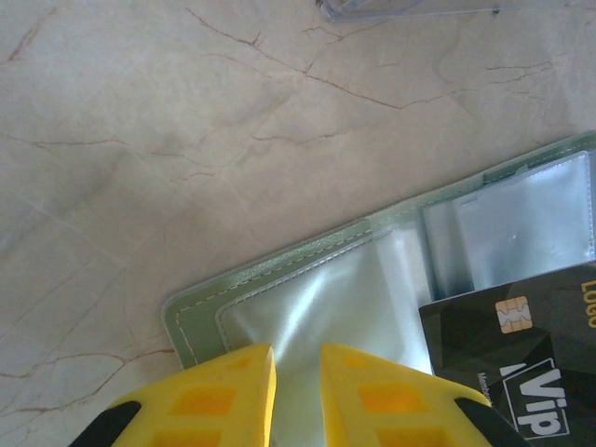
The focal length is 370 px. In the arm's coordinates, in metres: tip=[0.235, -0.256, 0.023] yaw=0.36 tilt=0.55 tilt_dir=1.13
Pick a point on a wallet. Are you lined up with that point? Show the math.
Wallet: pixel (350, 286)
Spot straight below the gripper: (286, 353)
Gap right in the picture ≈ 0.019 m
Gap up in the picture ≈ 0.017 m
Picture right, in the arm's axes = (cos(yaw), sin(yaw)) = (cos(0.36), sin(0.36)) = (0.936, 0.352)
Picture up, in the arm's axes = (-sin(yaw), cos(yaw)) = (-0.352, 0.936)
Move = gap right × picture right + gap up × picture up = 0.019 × (0.936, 0.352) + 0.017 × (-0.352, 0.936) = (0.012, 0.023) m
New position = tip + move = (0.235, -0.256) + (0.012, 0.023) = (0.247, -0.233) m
Length of the move = √(0.012² + 0.023²) = 0.026 m
Lined up (within 0.02 m)? 0.026 ≥ 0.02, so no
